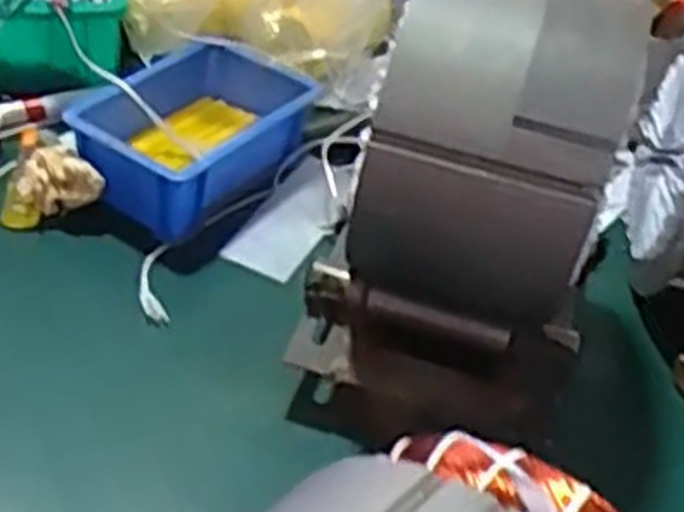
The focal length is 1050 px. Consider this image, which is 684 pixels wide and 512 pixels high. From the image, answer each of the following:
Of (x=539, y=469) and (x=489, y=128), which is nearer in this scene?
(x=539, y=469)

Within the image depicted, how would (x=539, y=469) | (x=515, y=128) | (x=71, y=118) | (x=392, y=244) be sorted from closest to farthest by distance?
(x=539, y=469) → (x=515, y=128) → (x=392, y=244) → (x=71, y=118)

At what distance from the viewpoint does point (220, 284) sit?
2.025 feet

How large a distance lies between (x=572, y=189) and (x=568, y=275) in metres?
0.052

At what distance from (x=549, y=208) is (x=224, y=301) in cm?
22.2

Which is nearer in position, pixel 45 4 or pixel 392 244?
pixel 392 244

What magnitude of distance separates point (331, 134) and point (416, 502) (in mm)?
434

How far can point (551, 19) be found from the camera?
0.470 metres

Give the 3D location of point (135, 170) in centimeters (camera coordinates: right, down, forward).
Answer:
(-12.0, -5.0, 60.4)

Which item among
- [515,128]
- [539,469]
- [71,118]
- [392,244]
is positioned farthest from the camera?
[71,118]

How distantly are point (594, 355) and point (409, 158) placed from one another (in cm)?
22.3

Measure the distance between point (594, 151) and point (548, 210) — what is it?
0.032 m

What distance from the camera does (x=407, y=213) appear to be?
19.28 inches

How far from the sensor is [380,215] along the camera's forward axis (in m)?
0.496

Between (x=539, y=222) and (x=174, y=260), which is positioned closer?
(x=539, y=222)

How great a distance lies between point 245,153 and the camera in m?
0.635

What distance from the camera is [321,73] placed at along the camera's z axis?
751mm

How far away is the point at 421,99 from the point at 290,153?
248mm

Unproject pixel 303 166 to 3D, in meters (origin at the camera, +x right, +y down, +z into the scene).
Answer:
(-0.026, -0.059, 0.701)

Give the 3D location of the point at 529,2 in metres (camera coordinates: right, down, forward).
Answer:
(0.081, -0.111, 0.472)

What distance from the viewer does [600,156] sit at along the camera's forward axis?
450mm

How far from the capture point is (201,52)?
0.704 m

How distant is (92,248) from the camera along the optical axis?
619 mm
